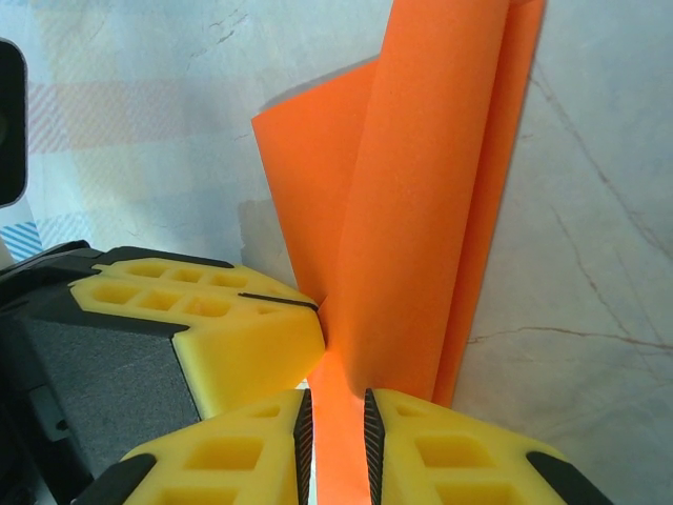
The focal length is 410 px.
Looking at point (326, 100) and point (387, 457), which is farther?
point (326, 100)

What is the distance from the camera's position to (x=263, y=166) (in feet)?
0.39

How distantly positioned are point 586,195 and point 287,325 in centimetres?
7.2

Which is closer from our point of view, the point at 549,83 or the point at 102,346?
the point at 549,83

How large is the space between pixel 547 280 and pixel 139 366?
84 mm

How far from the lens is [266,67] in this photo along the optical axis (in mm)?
106

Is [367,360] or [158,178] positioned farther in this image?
[158,178]

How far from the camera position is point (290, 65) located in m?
0.10

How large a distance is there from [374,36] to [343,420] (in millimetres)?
93

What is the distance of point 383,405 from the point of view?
7.9 centimetres

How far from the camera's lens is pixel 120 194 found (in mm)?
226

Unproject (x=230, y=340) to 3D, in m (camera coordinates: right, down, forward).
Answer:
(-0.023, 0.020, 0.095)

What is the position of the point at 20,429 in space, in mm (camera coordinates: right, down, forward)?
(-77, 44, 102)

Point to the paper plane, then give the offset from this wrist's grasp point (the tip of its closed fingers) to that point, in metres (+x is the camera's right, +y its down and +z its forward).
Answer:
[431,179], offset (0.016, -0.048, -0.021)

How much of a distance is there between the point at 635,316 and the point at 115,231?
26.7 cm

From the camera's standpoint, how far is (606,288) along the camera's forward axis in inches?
2.48

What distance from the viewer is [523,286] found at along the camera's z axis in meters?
0.07

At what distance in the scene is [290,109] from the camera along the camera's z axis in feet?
0.34
